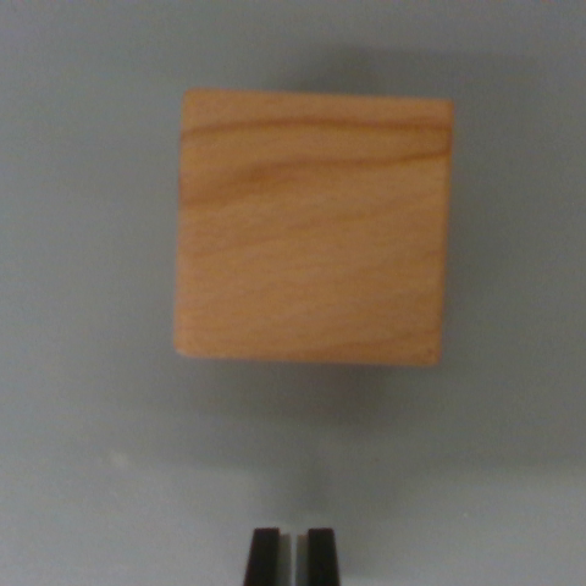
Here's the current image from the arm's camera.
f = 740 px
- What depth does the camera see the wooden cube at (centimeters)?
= 12
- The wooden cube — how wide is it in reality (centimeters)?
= 4
